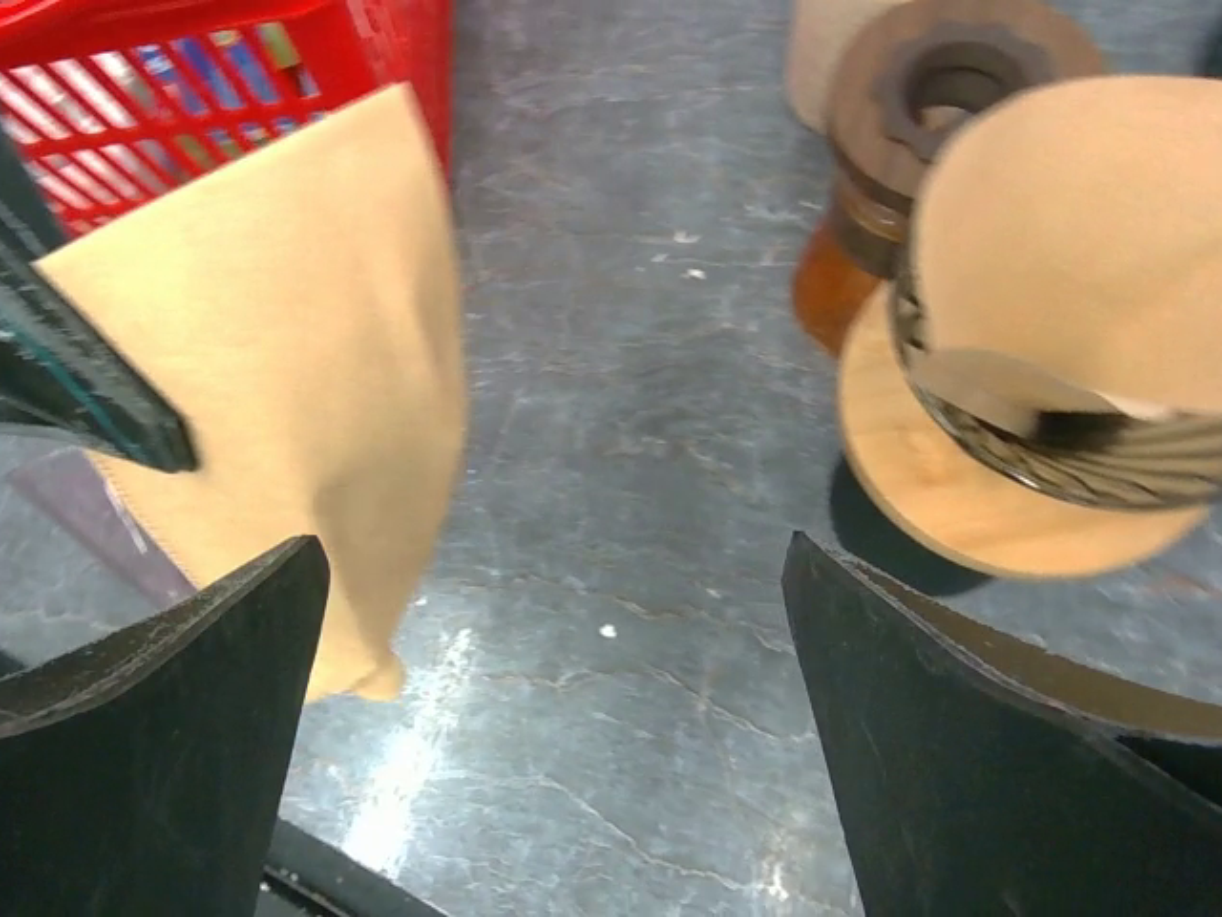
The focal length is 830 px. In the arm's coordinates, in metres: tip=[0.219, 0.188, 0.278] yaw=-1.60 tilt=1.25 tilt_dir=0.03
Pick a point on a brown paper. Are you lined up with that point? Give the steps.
Brown paper: at (266, 287)
Going straight down, the gripper lands at: (657, 686)
Gap right in the image ≈ -0.041 m
Gap up in the image ≈ 0.039 m
Image right, in the arm's axes = (cos(yaw), sin(yaw)) = (cos(-1.60), sin(-1.60)) = (-0.029, -1.000)
Image up, in the arm's axes = (-sin(yaw), cos(yaw)) = (1.000, -0.029)
Move = gap right * image right + gap up * image up = -0.041 * (-0.029, -1.000) + 0.039 * (1.000, -0.029) = (0.040, 0.040) m
New position = tip + move = (0.219, 0.188) + (0.040, 0.040) = (0.259, 0.228) m
Length of the move = sqrt(0.040^2 + 0.040^2) = 0.057 m
Lined up (within 0.02 m)? 0.057 >= 0.02, so no
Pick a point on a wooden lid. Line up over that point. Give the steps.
Wooden lid: at (997, 526)
Going straight down, the gripper lands at: (657, 686)
Gap right in the image ≈ 0.118 m
Gap up in the image ≈ 0.033 m
Image right, in the arm's axes = (cos(yaw), sin(yaw)) = (cos(-1.60), sin(-1.60)) = (-0.029, -1.000)
Image up, in the arm's axes = (-sin(yaw), cos(yaw)) = (1.000, -0.029)
Move = gap right * image right + gap up * image up = 0.118 * (-0.029, -1.000) + 0.033 * (1.000, -0.029) = (0.030, -0.119) m
New position = tip + move = (0.219, 0.188) + (0.030, -0.119) = (0.249, 0.069) m
Length of the move = sqrt(0.030^2 + (-0.119)^2) = 0.123 m
Already lined up (within 0.02 m)? 0.123 >= 0.02, so no
